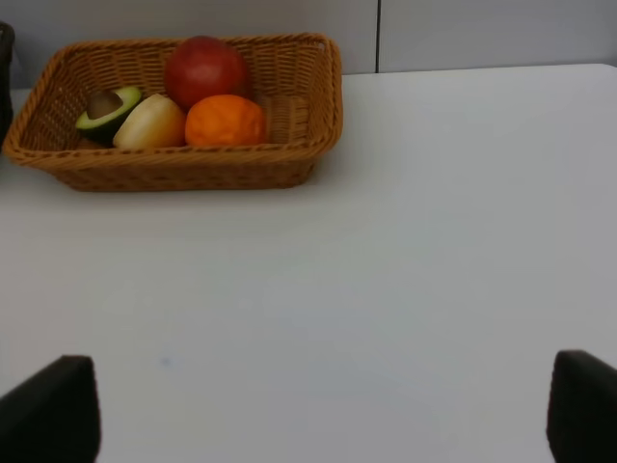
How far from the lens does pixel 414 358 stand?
405mm

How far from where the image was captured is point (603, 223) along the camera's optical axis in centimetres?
48.3

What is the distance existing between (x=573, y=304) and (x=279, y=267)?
0.222 metres

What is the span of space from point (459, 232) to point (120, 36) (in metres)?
0.417

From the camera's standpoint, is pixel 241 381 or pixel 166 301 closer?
pixel 241 381

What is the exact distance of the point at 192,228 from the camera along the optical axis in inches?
19.99

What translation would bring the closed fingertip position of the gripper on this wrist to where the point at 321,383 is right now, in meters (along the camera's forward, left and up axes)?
(0.276, -0.005, -0.069)

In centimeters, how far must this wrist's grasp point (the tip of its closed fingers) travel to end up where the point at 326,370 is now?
29.0

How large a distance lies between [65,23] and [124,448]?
45.9cm

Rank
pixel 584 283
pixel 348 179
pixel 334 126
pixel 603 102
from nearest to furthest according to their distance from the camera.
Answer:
pixel 584 283 < pixel 334 126 < pixel 348 179 < pixel 603 102

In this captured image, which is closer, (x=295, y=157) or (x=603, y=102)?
(x=295, y=157)

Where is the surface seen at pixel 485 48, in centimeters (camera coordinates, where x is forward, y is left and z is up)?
(64.3, -19.6, 20.5)

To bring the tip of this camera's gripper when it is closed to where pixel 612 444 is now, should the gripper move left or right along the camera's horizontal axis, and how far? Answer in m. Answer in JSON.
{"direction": "right", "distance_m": 0.047}

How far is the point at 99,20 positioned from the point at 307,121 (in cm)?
24.4

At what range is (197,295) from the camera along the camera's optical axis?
45.5cm

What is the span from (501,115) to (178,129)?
32.2cm

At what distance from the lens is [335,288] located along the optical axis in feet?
1.481

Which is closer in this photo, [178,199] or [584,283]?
[584,283]

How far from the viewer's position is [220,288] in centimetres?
45.8

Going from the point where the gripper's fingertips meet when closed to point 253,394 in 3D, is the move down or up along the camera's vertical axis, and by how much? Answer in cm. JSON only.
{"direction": "down", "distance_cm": 7.6}

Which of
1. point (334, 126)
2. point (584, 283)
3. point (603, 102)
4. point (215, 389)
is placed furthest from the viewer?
point (603, 102)

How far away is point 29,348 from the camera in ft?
1.412

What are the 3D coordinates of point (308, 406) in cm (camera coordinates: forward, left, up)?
(38.5, -0.2, -11.2)

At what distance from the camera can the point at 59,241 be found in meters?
0.505

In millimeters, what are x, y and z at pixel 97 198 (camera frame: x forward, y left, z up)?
(542, 193, 35)

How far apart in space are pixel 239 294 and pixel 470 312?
17.5 cm

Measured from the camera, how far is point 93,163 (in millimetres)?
467
